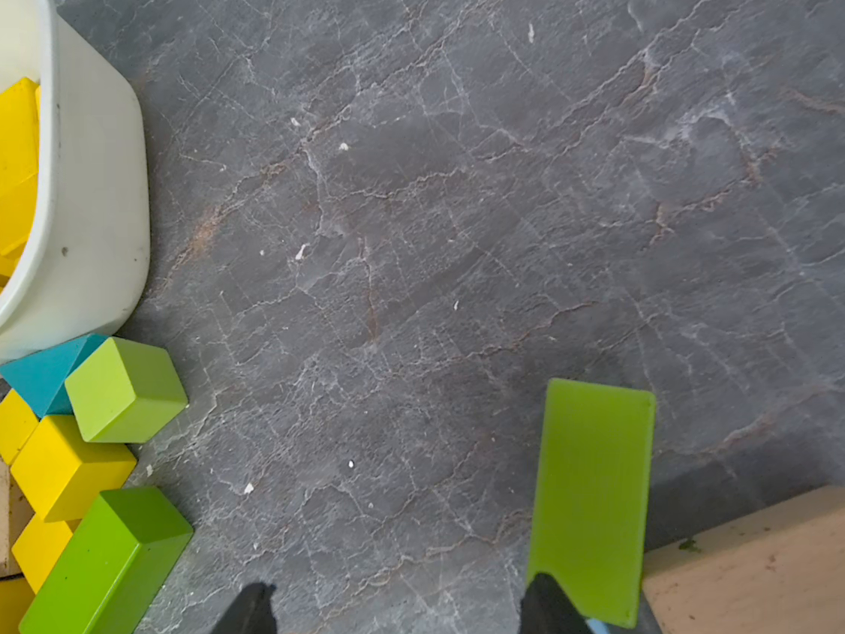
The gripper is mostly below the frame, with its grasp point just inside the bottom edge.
Within 3.2 centimetres, is the end effector aimed at the green block at column 596, row 448?
(a) No
(b) Yes
a
The thick tan wooden block at column 801, row 591 and the green slab at column 126, row 389, which one is more close to the robot fingers?
(a) the thick tan wooden block
(b) the green slab
a
Teleop check — nudging the hand 3.2 centimetres forward, would it still be short of the green block at column 596, row 448?
(a) Yes
(b) No
a
